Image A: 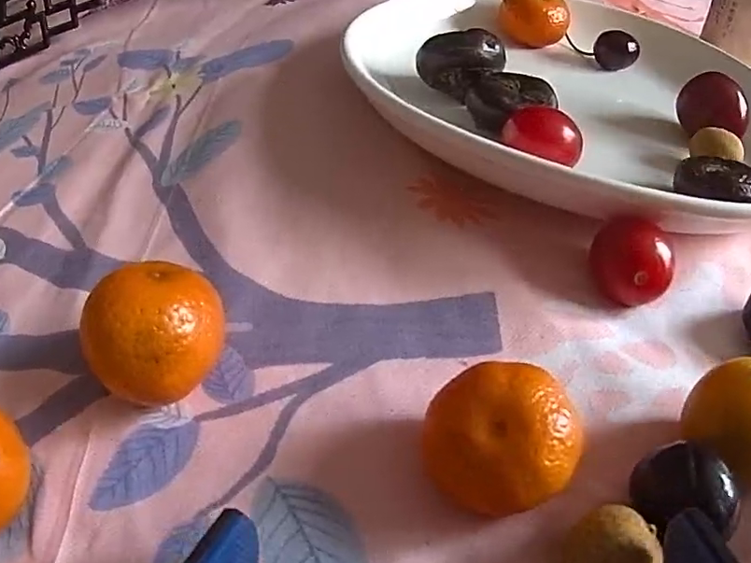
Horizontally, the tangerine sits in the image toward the right.
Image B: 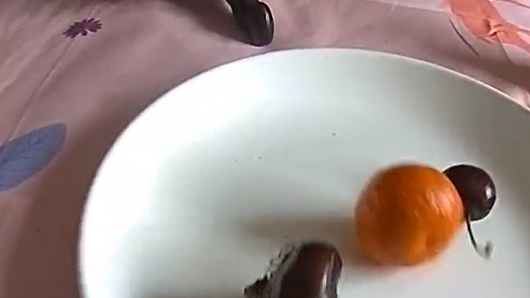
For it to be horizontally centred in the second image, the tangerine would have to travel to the left.
